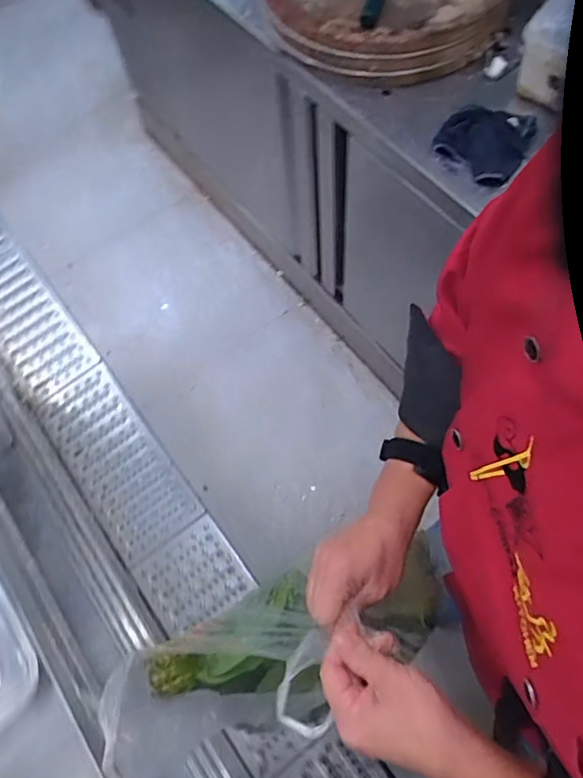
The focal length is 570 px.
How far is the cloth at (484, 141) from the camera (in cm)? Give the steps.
Endpoints: (532, 115), (480, 186)
Actual size ≈ 13.7 cm
Apparent size = √((532 − 480)² + (186 − 115)²) = 88 px
Distance from the camera = focal length × actual size / apparent size = 570 × 13.7 / 88 = 88.7 cm
